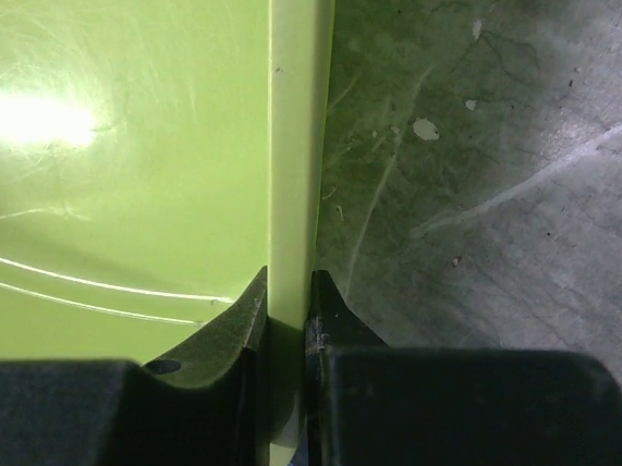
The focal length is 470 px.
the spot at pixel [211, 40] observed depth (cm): 15.0
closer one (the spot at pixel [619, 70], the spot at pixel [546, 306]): spot at pixel [619, 70]
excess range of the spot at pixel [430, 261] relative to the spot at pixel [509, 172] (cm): 2.7
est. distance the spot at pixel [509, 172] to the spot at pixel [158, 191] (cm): 12.5
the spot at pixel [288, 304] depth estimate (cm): 10.8
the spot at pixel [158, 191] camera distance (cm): 18.0
